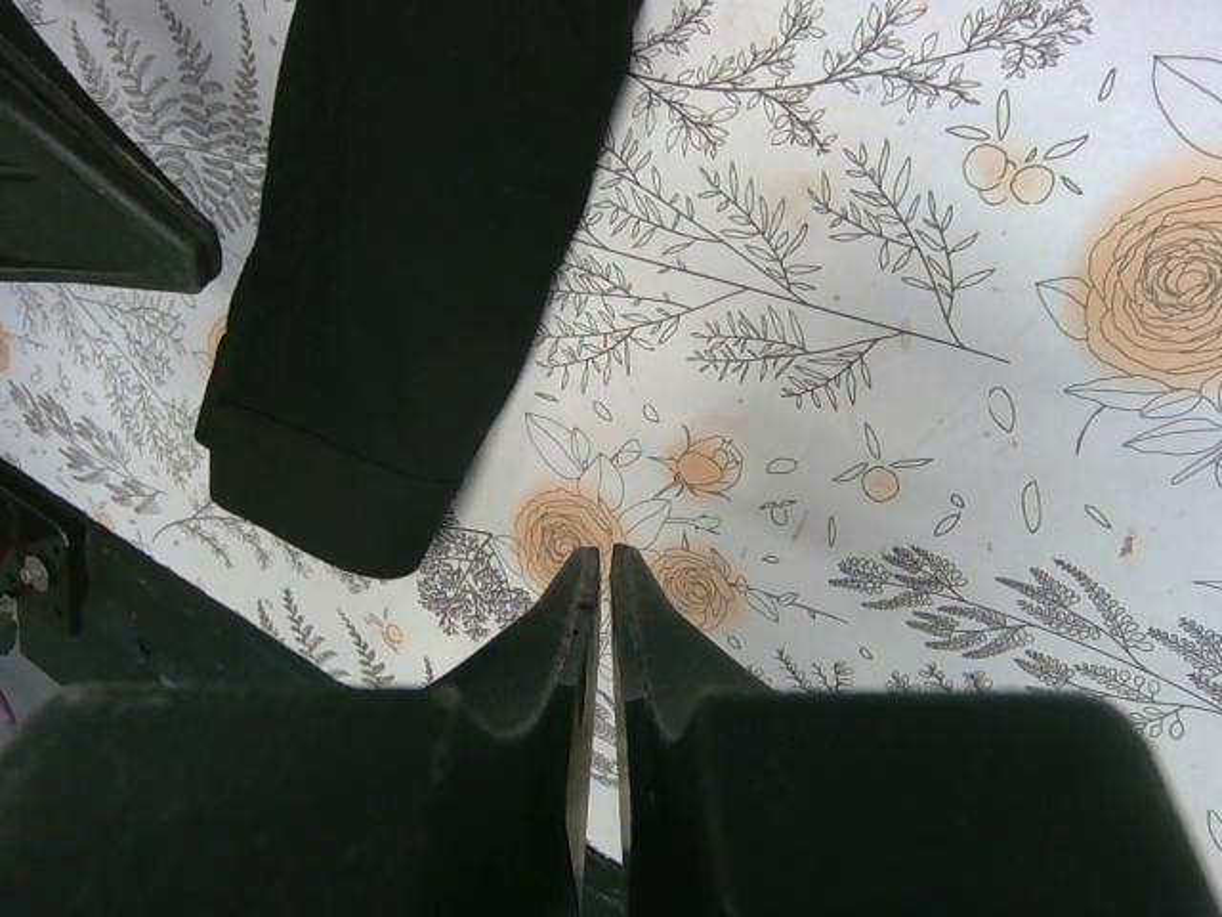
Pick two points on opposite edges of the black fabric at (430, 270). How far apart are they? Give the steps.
Physical size ≈ 8.9 cm
Edges: (260, 231), (545, 297)
Size in the image = √((545 - 260)² + (297 - 231)²) = 293 px
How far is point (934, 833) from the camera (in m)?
0.030
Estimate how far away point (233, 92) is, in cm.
25.1
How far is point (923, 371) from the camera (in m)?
0.181
